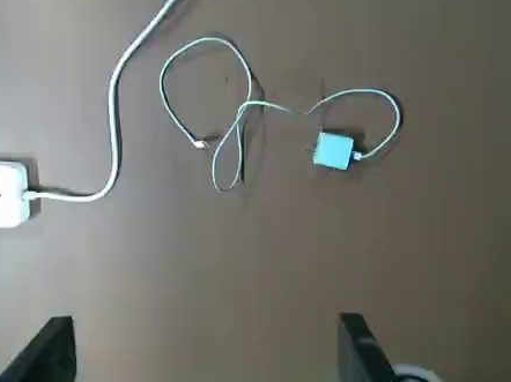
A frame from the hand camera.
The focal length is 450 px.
Teleop here, how wide is the tiny teal cube-shaped phone charger so I can set the jaws (cm)? Digits only.
Answer: 4.8
How far away does the tiny teal cube-shaped phone charger sit from the point where this was shot (cm)? Digits only.
Answer: 58.1
